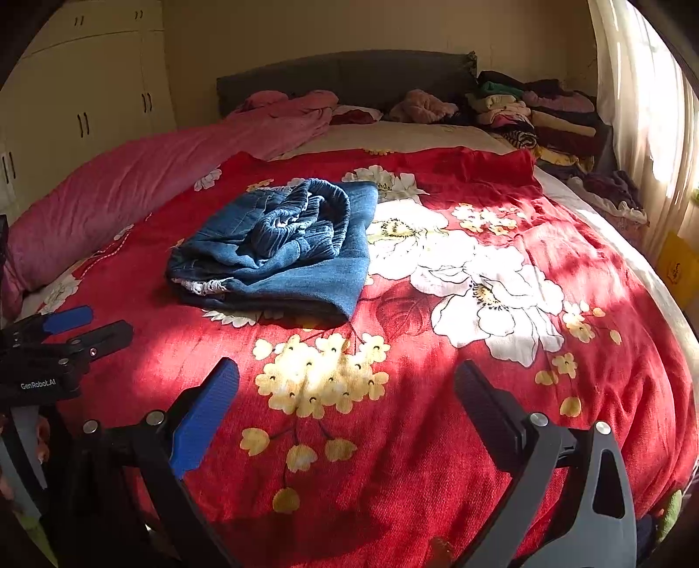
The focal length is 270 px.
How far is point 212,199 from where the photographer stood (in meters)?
0.428

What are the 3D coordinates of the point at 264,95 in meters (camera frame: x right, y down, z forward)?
(-0.425, -0.989, 1.079)

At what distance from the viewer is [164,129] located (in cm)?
193.5

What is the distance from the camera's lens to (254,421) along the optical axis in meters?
0.145

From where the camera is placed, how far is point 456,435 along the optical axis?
124 millimetres

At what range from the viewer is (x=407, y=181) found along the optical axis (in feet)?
1.409

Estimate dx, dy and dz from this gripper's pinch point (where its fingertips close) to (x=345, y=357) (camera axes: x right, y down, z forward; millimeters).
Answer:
(-2, 10, 47)

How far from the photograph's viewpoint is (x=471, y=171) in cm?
45.0

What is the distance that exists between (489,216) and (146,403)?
438 millimetres

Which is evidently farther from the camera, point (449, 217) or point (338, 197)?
point (449, 217)

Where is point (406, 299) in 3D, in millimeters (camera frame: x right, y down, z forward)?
(47, 9, 209)

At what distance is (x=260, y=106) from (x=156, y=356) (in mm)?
1377

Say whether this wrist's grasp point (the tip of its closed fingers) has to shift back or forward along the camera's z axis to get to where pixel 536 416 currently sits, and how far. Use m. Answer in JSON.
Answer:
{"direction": "back", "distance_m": 0.068}

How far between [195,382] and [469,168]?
0.545m

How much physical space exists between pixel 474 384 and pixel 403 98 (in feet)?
6.665

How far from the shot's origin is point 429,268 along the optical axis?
23.3cm

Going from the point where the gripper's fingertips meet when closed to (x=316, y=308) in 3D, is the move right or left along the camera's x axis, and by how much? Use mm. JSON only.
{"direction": "left", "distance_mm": 23}

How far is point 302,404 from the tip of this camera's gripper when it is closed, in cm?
5.2

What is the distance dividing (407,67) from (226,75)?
1623 millimetres

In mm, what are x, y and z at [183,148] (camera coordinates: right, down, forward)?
(-430, -364, 540)

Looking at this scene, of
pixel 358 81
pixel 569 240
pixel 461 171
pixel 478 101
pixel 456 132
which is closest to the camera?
pixel 569 240

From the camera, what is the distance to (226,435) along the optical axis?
13.6 centimetres

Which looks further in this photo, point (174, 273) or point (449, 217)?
point (449, 217)

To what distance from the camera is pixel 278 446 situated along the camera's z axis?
133 millimetres

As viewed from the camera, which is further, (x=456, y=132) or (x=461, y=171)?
(x=456, y=132)

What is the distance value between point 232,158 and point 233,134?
0.133 meters

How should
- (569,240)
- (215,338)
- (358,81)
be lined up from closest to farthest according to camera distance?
1. (215,338)
2. (569,240)
3. (358,81)
